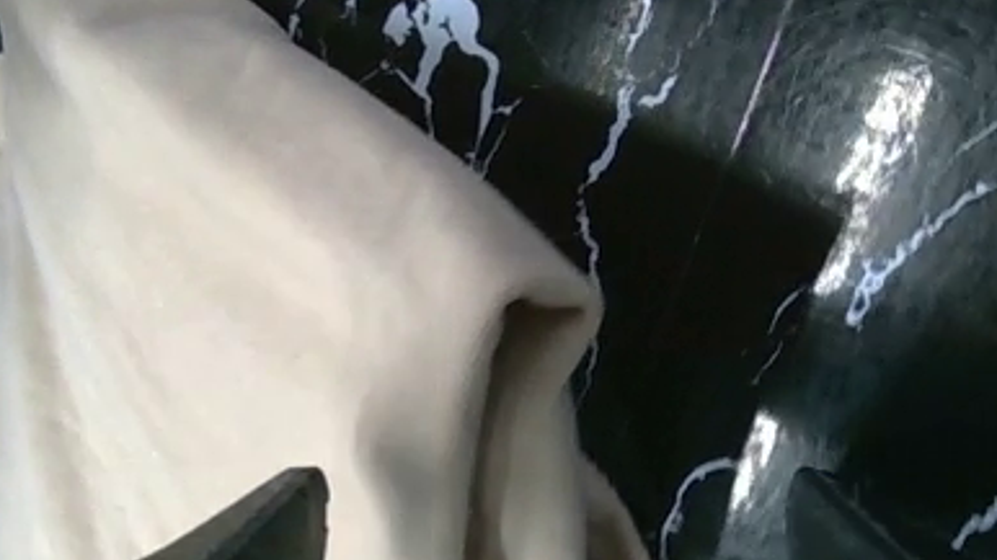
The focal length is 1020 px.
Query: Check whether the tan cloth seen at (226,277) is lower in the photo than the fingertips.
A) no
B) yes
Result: A
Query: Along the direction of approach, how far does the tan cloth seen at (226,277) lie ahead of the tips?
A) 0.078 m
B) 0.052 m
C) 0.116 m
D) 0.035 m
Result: B
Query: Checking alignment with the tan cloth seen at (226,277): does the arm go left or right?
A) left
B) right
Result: A
